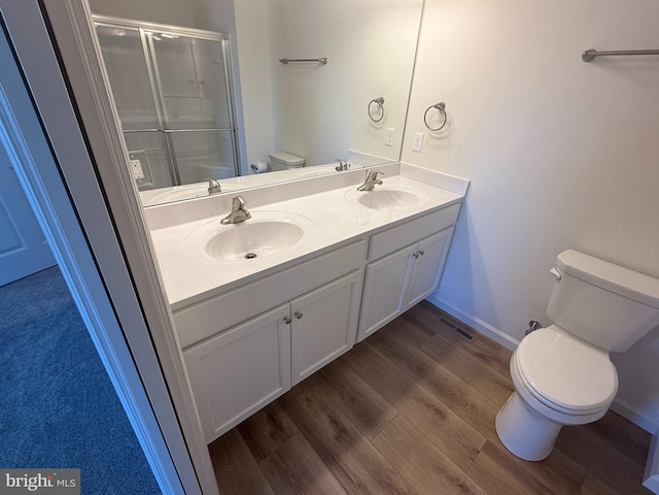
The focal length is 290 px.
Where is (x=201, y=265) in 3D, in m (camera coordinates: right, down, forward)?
(-0.42, 0.06, 0.96)

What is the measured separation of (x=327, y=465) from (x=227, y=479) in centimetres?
40

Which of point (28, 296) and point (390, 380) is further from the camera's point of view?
point (28, 296)

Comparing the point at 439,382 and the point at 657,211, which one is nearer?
the point at 657,211

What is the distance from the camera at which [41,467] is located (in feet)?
3.80

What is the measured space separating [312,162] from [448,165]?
0.83 meters

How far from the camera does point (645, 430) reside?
1.41m

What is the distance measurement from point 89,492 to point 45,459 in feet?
0.89

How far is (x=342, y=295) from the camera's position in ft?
4.39

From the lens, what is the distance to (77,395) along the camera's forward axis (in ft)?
4.70

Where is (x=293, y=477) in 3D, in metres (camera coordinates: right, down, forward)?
(-0.14, 0.92, 1.17)

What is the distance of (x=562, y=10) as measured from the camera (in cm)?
122

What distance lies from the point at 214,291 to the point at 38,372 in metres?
1.45

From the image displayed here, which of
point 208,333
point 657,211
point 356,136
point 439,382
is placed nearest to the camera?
point 208,333

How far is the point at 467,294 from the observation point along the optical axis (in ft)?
6.39

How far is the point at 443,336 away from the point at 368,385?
65 cm

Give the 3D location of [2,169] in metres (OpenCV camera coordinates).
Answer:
(-2.12, -0.50, 1.89)

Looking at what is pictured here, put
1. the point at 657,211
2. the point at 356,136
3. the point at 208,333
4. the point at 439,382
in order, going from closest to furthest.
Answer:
the point at 208,333 → the point at 657,211 → the point at 439,382 → the point at 356,136

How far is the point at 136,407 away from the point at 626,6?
2.03 meters

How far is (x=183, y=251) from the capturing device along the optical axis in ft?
3.42

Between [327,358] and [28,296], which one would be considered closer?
[327,358]

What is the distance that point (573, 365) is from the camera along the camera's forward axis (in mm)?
1206

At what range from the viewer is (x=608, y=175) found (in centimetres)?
126
